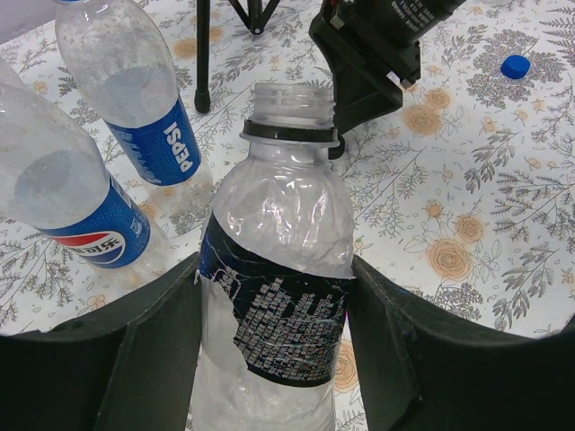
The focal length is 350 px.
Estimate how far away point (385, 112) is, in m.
0.31
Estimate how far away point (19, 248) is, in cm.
34.6
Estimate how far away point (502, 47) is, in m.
0.46
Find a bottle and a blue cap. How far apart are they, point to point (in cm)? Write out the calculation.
Bottle: pixel (274, 268), depth ≈ 9.9 cm
Blue cap: pixel (516, 66), depth ≈ 43.2 cm
Offset across the image ≈ 35.7 cm
Depth offset = 43.2 − 9.9 = 33.3 cm
Distance = √(offset across the image² + depth offset²) = √(35.7² + 33.3²) = 48.8 cm
